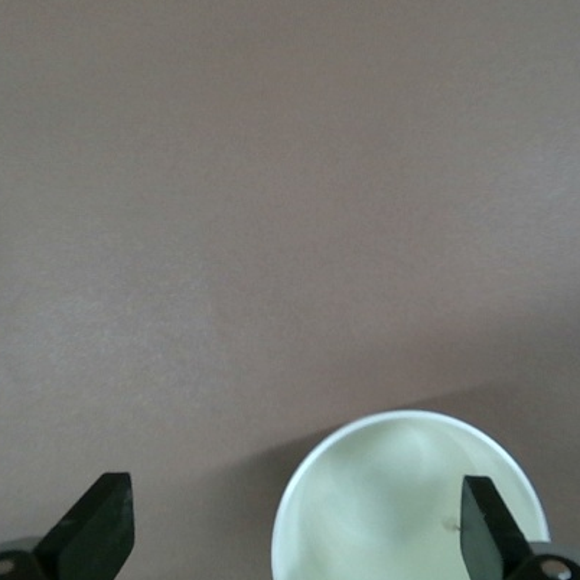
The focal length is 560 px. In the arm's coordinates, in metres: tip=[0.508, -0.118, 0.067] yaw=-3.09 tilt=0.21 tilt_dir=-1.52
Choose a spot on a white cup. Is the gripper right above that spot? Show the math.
White cup: at (364, 553)
Spot straight below the gripper: (304, 480)
Error right in the picture ≈ 0.022 m
Error up in the picture ≈ -0.034 m
Picture right, in the arm's axes = (cos(yaw), sin(yaw)) = (cos(-3.09), sin(-3.09)) = (-0.999, -0.052)
Picture up, in the arm's axes = (-sin(yaw), cos(yaw)) = (0.052, -0.999)
Move = error right × picture right + error up × picture up = 0.022 × (-0.999, -0.052) + (-0.034) × (0.052, -0.999) = (-0.024, 0.033) m
Goal = tip + move = (0.508, -0.118) + (-0.024, 0.033) = (0.484, -0.085) m
Length of the move = √((-0.024)² + 0.033²) = 0.041 m
Lined up (within 0.02 m)? 0.041 ≥ 0.02, so no
